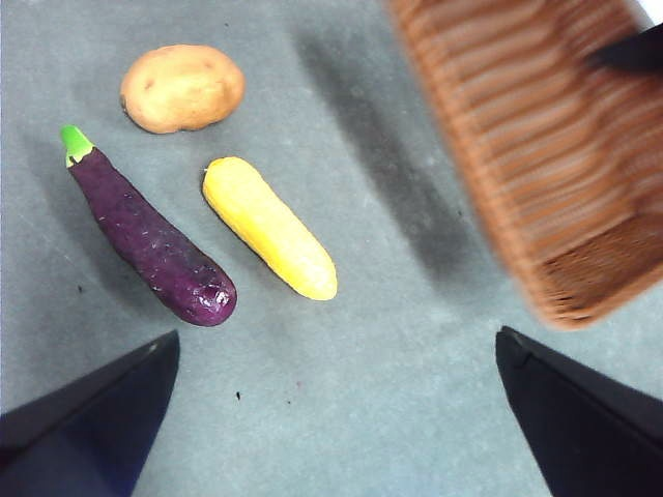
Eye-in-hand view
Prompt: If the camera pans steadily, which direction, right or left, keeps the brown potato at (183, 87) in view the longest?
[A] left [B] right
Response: A

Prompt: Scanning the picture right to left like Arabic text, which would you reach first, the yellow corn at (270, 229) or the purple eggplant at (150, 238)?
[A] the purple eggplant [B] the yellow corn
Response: B

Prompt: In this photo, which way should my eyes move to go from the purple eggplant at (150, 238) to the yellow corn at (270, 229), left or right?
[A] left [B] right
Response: B

